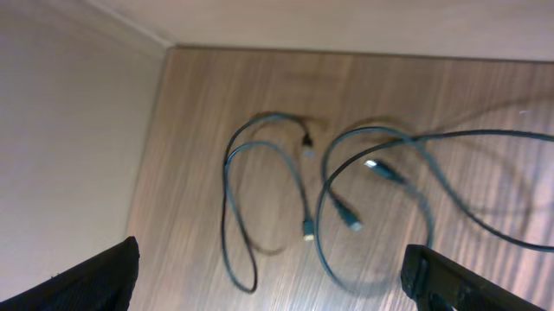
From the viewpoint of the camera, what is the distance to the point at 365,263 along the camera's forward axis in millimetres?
358

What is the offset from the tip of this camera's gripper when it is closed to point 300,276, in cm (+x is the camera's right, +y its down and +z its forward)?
(3.8, 13.9, 30.3)

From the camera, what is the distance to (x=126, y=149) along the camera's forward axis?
1.838 feet

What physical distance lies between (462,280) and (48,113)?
549 millimetres

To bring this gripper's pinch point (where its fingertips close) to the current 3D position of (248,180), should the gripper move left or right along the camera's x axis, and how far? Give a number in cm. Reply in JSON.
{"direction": "left", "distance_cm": 4.1}

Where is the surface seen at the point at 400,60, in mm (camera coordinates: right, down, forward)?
(163, -123, 361)

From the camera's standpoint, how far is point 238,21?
14.59 inches

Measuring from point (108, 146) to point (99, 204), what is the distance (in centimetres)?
11.4

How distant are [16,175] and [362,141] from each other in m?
0.509

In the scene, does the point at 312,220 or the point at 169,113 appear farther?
the point at 169,113

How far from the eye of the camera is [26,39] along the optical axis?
0.393m

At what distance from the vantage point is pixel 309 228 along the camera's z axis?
0.395 m

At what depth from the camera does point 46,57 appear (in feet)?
1.363

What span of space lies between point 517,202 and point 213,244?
0.416 meters

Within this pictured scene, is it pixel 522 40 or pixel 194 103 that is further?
pixel 194 103

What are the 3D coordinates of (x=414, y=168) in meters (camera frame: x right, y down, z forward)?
(0.171, 0.016, 0.342)

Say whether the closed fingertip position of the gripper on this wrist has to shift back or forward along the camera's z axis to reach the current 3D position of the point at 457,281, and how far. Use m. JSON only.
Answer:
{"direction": "back", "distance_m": 0.025}

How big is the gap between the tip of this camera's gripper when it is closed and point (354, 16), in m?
0.281

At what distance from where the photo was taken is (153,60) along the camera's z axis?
56.5 cm

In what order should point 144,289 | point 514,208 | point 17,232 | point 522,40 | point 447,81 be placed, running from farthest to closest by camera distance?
point 144,289 → point 17,232 → point 447,81 → point 514,208 → point 522,40

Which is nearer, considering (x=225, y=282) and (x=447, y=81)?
(x=447, y=81)

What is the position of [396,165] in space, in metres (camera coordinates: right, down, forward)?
(0.153, 0.013, 0.352)

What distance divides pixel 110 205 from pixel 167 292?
205 mm

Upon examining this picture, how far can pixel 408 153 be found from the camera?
1.138 ft

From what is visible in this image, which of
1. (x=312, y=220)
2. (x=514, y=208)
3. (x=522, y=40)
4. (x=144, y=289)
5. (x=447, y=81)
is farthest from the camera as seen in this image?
(x=144, y=289)

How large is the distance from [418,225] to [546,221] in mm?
116

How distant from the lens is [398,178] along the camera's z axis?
348 mm
